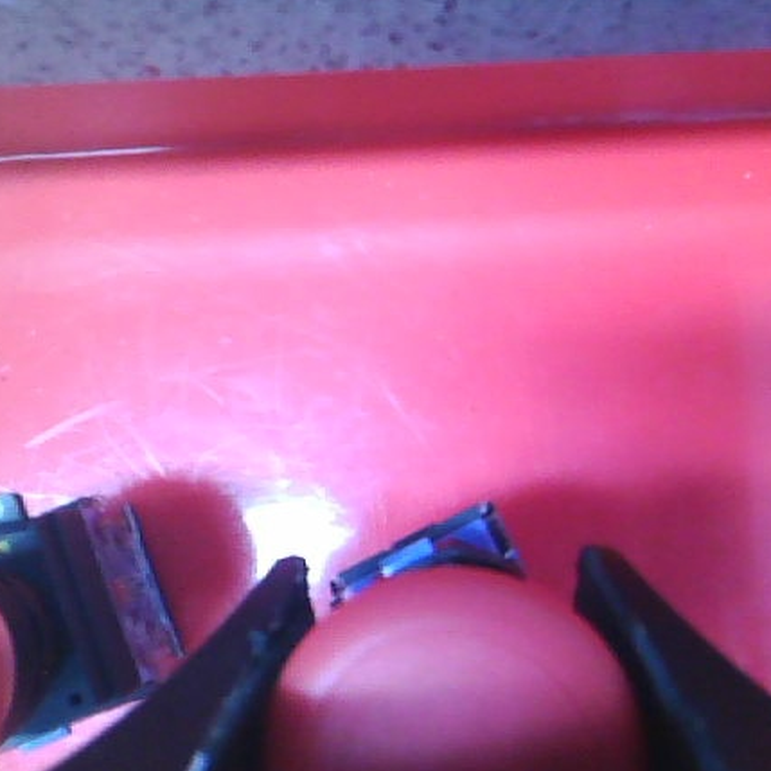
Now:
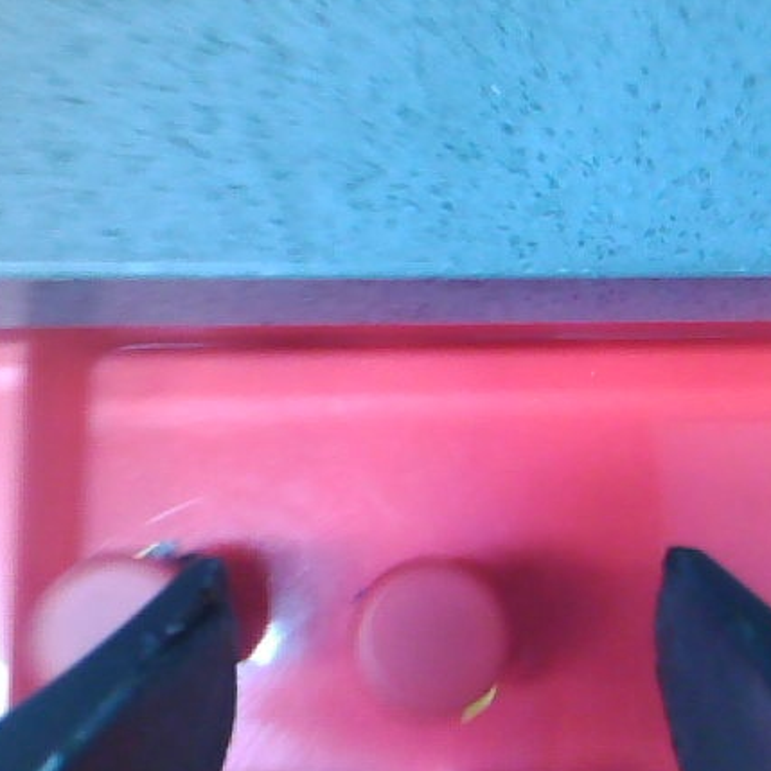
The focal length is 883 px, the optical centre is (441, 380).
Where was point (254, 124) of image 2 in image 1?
out of view
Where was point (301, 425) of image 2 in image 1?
[264, 282]
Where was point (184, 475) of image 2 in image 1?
[82, 367]
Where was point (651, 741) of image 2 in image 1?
out of view
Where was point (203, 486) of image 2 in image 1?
[114, 383]
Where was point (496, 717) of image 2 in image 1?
hidden
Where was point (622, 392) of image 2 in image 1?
out of view
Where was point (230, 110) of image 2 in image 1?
out of view
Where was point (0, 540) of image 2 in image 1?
out of view
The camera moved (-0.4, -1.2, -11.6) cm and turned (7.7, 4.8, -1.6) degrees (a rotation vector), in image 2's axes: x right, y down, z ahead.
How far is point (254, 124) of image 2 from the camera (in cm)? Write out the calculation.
In image 1: out of view, so can't triangulate
Depth ≈ 21.8 cm
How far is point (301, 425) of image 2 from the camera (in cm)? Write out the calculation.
In image 1: (264, 282)
Lens distortion: small
Corrected for the turn = (264, 282) rotated by (-7.7, -4.8, 1.6) degrees = (188, 394)
Parallax in x = 188 - 301 = -113 px
Pixels from centre = 188 - 441 = -253 px
Depth = (focal length · move right - pixels from centre · move ahead) / parallax = (883 · (-0.4) - (-253) · (-11.6)) / (-113) = (-353.2 - 2934.8) / (-113) = -3288 / (-113) = 29.1 cm
